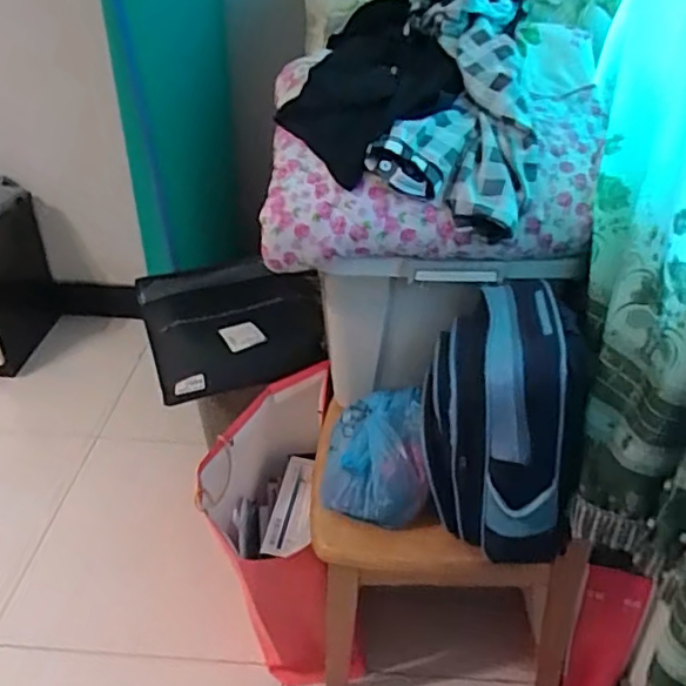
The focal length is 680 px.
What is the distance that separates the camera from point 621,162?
2.999ft

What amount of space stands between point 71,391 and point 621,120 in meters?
1.592

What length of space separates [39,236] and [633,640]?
186.0cm

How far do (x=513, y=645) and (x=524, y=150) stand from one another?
90.0 centimetres

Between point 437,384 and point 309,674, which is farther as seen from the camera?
point 309,674

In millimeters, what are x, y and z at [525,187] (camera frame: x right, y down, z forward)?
(241, -205, 891)

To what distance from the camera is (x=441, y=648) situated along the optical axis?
1277 mm

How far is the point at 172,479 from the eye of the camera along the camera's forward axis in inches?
71.03

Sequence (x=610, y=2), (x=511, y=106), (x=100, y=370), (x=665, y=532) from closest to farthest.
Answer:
(x=665, y=532), (x=511, y=106), (x=610, y=2), (x=100, y=370)

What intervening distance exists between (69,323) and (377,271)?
4.744 ft

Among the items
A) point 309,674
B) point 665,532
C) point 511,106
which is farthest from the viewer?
point 309,674

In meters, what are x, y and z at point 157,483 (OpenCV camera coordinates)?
(-0.495, 0.375, 1.806)

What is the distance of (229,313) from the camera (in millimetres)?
1502

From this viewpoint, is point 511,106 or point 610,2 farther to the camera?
point 610,2

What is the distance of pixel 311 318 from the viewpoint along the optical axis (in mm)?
1487

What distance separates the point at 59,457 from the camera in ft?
6.070

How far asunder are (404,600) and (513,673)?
234 mm

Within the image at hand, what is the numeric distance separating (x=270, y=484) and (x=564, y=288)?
77.5 centimetres

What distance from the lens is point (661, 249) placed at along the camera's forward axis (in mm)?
794

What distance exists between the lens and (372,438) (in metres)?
1.031

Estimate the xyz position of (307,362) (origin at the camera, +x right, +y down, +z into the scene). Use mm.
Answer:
(-72, 39, 1351)

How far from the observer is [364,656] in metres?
1.277

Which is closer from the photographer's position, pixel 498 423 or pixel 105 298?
pixel 498 423
